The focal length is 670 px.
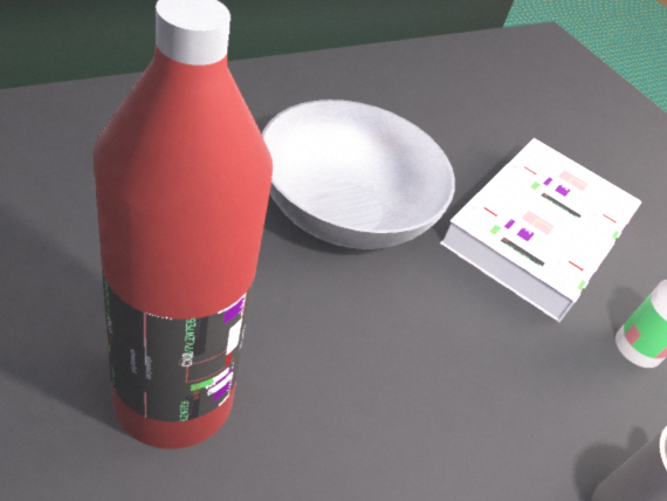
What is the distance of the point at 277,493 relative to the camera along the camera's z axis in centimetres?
47.3

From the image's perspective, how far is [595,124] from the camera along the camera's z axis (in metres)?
0.907

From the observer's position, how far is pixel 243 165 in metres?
0.322

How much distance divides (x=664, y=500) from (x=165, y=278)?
357mm

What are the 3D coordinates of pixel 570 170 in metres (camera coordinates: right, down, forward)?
(0.269, -0.091, 0.762)

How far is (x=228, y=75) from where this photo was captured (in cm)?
31.0

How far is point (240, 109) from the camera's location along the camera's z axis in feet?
1.043

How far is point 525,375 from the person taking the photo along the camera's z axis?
590 mm

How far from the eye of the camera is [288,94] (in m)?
0.807

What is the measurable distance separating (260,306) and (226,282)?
22.3cm

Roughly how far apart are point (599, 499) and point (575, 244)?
0.264 meters

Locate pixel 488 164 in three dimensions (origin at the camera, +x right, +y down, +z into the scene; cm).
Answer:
(18.3, -10.1, 79.5)

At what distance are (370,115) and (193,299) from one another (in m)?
0.409

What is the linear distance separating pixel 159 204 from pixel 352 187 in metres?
0.412

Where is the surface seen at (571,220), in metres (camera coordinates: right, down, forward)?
(0.249, -0.031, 0.700)

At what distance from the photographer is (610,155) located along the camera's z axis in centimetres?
86.4

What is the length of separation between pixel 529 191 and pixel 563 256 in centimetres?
9.4

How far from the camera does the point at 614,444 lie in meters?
0.559
